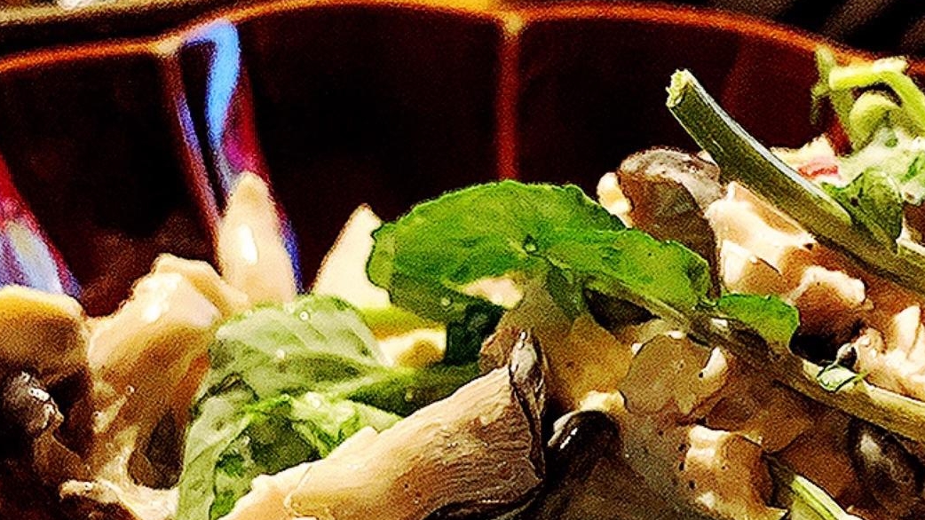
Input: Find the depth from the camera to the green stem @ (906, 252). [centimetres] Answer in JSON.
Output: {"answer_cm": 23.5}
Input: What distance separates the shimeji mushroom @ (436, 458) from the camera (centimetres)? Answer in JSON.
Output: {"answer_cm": 22.7}
